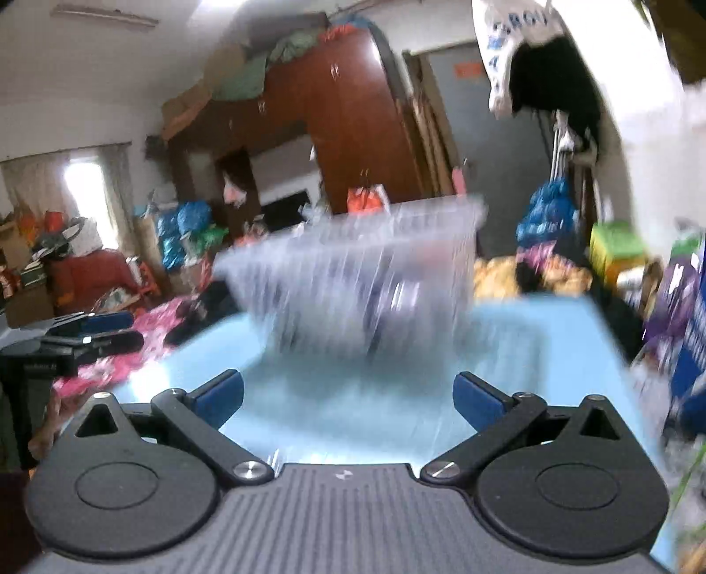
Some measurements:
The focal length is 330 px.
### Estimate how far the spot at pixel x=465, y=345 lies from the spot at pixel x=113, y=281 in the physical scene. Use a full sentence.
The distance of the spot at pixel x=113, y=281 from the spot at pixel x=465, y=345 is about 3.27 meters.

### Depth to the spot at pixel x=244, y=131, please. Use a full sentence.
The distance between the lens and the spot at pixel x=244, y=131 is 2.80 meters.

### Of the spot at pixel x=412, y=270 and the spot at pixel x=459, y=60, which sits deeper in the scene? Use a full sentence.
Comparing the spot at pixel x=459, y=60 and the spot at pixel x=412, y=270, the more distant object is the spot at pixel x=459, y=60.

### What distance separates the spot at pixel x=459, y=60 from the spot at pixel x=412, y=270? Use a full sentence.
A straight line from the spot at pixel x=459, y=60 to the spot at pixel x=412, y=270 would be 2.78 meters long.

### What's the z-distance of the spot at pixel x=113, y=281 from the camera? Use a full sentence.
The spot at pixel x=113, y=281 sits 2.56 meters from the camera.

